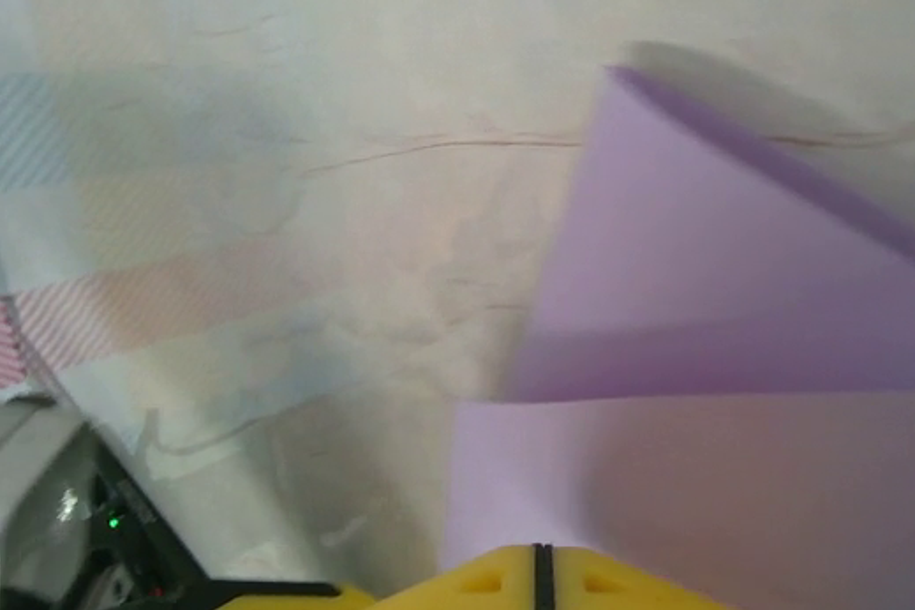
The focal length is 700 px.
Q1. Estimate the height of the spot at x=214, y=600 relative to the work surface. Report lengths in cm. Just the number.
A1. 4.0

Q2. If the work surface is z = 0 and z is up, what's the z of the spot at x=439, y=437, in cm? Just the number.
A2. 0.0

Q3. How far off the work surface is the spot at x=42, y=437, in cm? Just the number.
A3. 6.3

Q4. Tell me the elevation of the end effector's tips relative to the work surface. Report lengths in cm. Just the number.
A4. 2.6

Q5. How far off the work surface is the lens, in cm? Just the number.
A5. 7.8

